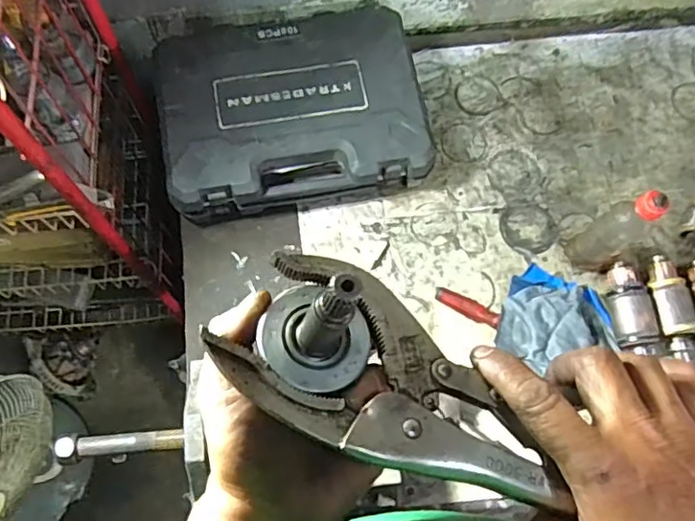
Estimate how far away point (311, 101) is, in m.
0.836
